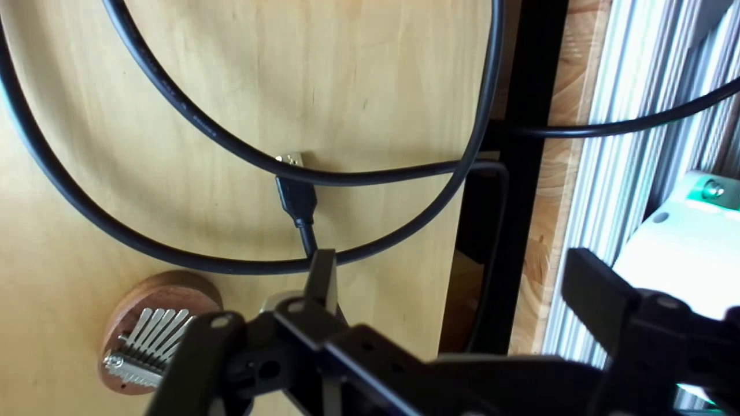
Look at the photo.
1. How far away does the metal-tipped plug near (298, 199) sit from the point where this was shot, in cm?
22.8 cm.
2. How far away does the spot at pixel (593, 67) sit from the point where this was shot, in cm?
30.4 cm.
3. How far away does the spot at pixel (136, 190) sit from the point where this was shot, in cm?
20.8 cm.
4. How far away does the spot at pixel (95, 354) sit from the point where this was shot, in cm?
22.5 cm.
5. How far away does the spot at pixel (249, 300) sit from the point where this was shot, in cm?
25.3 cm.
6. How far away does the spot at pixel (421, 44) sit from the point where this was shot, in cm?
24.6 cm.
